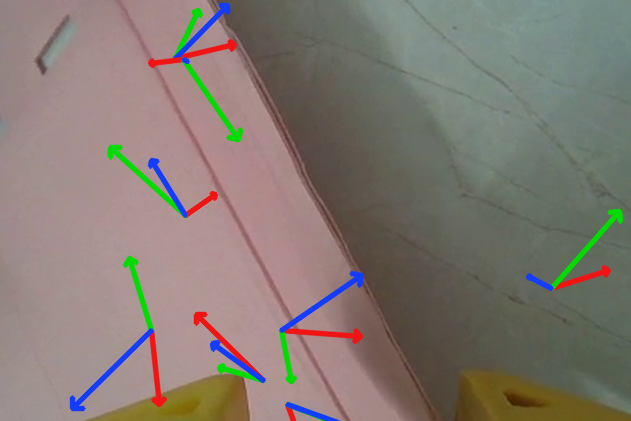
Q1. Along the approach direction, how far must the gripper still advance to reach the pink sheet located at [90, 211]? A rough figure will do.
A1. About 71mm

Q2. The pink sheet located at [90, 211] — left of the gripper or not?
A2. Yes

